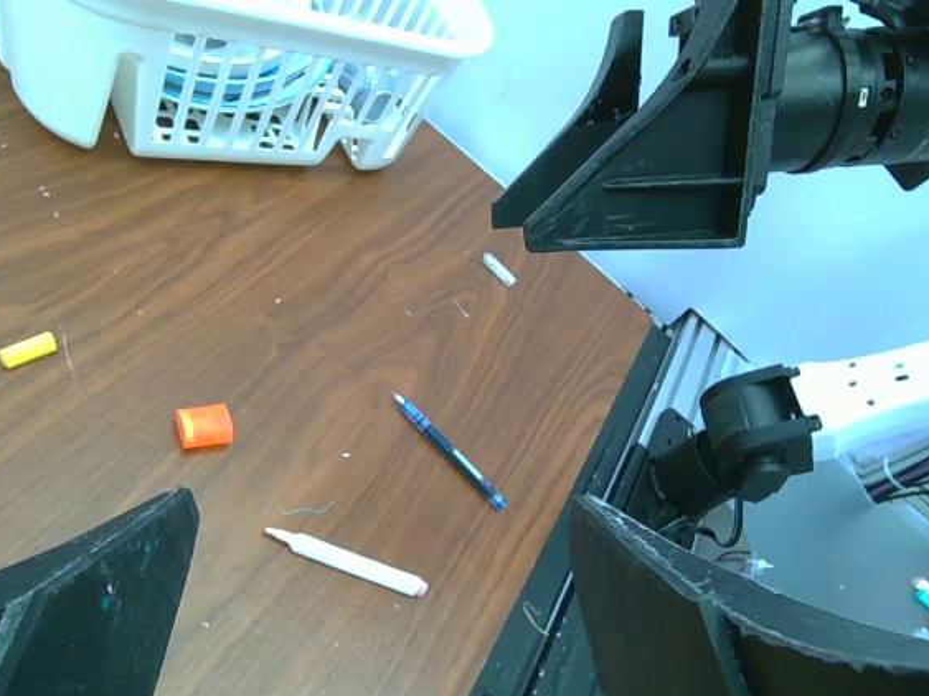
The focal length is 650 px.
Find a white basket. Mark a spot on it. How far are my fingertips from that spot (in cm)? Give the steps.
Where the fingertips would meet: pixel (379, 507), depth ~ 14.8 cm
White basket: pixel (75, 99), depth ~ 45.2 cm
Ahead = object depth - fingertip depth = 45.2 - 14.8 = 30.4 cm
Right of the fingertips ~ -23.3 cm
Down from the fingertips ~ -23.9 cm
Straight-line distance = sqrt(ahead**2 + right**2 + down**2) = sqrt(30.4**2 + (-23.3)**2 + (-23.9)**2) = 45.1 cm
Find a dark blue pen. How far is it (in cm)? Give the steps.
Location: (447, 449)
Opposite edges: (393, 393), (503, 507)
Size in pixels = sqrt((503 - 393)**2 + (507 - 393)**2) = 158 px
True size ~ 12.3 cm
Distance = focal length * true size / size in pixels = 650 * 12.3 / 158 = 50.6 cm
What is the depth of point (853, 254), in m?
0.68
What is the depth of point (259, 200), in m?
0.56
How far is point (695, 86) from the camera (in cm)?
23.0
